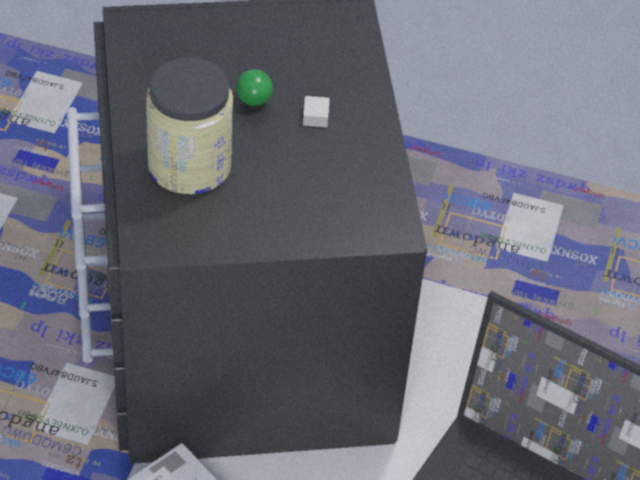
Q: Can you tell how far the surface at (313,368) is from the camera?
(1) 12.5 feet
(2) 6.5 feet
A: 2
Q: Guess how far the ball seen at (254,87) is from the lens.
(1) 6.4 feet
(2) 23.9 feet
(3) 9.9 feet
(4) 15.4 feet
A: 1
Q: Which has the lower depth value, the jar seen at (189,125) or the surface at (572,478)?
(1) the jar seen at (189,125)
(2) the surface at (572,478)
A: 1
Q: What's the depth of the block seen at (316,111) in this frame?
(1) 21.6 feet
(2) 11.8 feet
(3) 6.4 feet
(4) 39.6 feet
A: 3
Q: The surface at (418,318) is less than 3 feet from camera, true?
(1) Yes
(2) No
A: 2
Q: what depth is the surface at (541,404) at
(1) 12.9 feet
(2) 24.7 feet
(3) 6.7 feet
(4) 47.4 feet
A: 3
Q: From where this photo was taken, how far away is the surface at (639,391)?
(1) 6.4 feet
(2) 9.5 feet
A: 1
